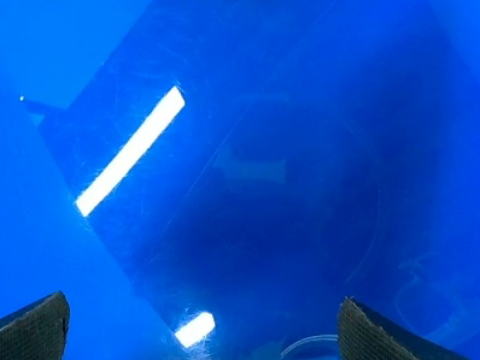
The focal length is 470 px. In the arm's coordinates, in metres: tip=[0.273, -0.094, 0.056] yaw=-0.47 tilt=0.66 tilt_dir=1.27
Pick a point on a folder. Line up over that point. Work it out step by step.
Folder: at (256, 136)
Spot straight below the gripper: (217, 268)
Offset right in the image ≈ 0.014 m
Offset up in the image ≈ 0.051 m
Image right, in the arm's axes = (cos(yaw), sin(yaw)) = (cos(-0.47), sin(-0.47)) = (0.892, -0.453)
Image up, in the arm's axes = (-sin(yaw), cos(yaw)) = (0.453, 0.892)
Move = offset right * image right + offset up * image up = 0.014 * (0.892, -0.453) + 0.051 * (0.453, 0.892) = (0.036, 0.039) m
Goal = tip + move = (0.273, -0.094) + (0.036, 0.039) = (0.309, -0.055) m
Length of the move = sqrt(0.036^2 + 0.039^2) = 0.053 m
Lined up before moving (within 0.02 m)? 0.053 >= 0.02, so no
